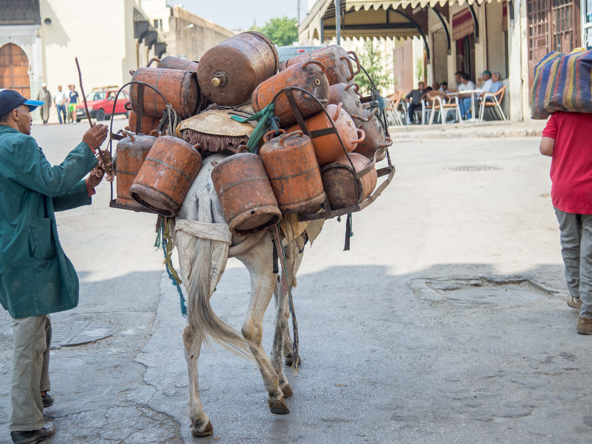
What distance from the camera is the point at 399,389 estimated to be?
3.57 m

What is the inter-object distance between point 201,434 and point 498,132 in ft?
36.6

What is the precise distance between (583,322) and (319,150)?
2.38 m

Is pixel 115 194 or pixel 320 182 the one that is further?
pixel 115 194

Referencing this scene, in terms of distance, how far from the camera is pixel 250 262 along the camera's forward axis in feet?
10.9

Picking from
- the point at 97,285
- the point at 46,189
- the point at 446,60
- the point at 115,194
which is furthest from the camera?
the point at 446,60

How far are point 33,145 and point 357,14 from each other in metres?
18.1

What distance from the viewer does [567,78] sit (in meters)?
4.06

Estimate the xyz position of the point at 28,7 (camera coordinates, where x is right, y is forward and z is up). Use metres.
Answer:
(-13.39, 31.60, 10.76)

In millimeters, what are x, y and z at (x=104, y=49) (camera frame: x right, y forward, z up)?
(-9605, 31609, 8698)

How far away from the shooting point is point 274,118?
3.20 m

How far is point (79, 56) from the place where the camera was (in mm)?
32095

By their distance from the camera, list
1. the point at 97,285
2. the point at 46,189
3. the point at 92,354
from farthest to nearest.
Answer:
the point at 97,285 > the point at 92,354 > the point at 46,189

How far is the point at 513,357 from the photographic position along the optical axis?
3.94 meters

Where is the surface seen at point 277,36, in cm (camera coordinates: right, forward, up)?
(-227, 7678, 2281)

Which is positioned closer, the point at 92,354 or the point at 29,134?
the point at 29,134

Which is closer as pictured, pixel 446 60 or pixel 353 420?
pixel 353 420

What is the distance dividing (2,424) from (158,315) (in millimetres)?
1883

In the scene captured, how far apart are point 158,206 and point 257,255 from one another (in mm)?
577

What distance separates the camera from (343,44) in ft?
98.5

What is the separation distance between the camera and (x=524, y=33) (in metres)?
13.9

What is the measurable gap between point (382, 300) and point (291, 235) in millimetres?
2162

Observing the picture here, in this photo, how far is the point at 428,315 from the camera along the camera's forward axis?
486 centimetres
